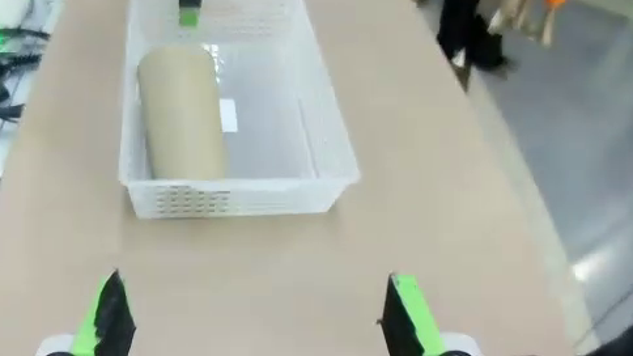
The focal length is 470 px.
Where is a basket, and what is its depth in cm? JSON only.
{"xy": [293, 164], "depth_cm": 51.2}
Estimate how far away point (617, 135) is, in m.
2.07
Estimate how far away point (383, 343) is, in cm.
38.6
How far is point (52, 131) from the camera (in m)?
0.49
